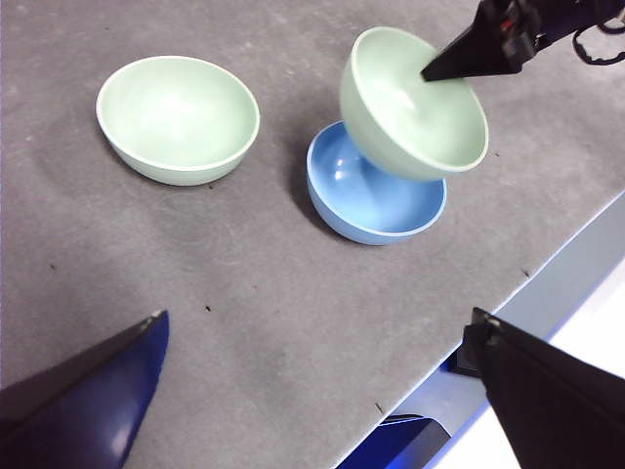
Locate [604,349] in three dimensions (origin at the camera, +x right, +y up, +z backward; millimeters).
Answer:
(285, -114, -445)

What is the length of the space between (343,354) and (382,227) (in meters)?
0.13

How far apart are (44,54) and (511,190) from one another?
533 mm

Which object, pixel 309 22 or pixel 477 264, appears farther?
pixel 309 22

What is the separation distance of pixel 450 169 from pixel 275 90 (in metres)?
0.26

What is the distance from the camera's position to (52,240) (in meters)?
0.36

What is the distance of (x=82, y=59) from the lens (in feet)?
1.54

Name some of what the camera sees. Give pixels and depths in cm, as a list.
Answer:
- blue bowl (377, 200): 45.4 cm

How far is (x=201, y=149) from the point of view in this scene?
0.44 metres

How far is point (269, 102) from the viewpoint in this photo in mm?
506

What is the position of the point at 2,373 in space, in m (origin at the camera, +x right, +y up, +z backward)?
(-0.220, -0.096, -0.307)

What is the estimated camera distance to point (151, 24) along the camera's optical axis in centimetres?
52.3

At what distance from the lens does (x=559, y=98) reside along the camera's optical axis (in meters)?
0.65

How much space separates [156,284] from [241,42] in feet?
1.09

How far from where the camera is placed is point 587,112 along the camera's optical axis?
0.65m

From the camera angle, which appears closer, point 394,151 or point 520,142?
point 394,151

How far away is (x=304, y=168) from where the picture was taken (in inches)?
18.48
